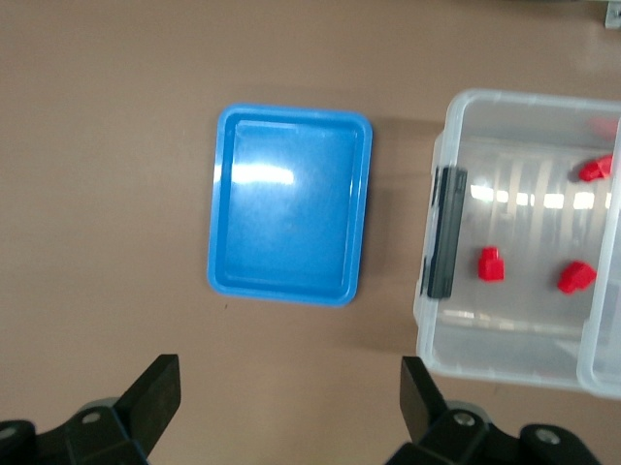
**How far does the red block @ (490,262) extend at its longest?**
5.9 centimeters

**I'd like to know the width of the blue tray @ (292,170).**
26.1 centimeters

